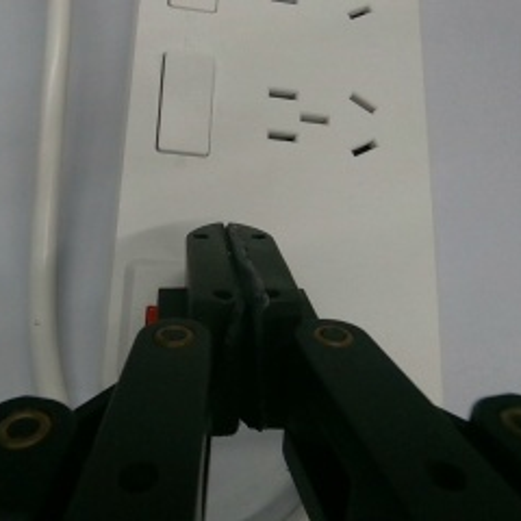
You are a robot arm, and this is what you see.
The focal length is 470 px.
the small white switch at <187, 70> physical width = 0.5 inches.
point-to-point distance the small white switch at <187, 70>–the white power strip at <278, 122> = 1.1 inches.
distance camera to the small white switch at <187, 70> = 5.0 inches.
